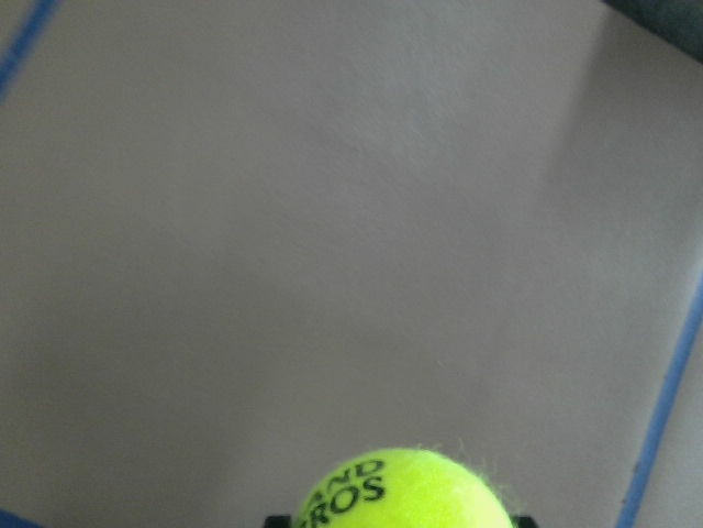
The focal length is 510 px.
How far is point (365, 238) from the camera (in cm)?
27.8
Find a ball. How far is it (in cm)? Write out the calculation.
Position in the image: (387, 488)
Endpoints: (313, 488), (489, 488)
Size in pixels = 489 − 313 = 176 px
Actual size ≈ 5.4 cm
Distance from the camera = focal length × actual size / size in pixels = 510 × 5.4 / 176 = 15.6 cm
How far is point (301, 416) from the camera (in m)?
0.265
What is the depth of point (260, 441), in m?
0.261
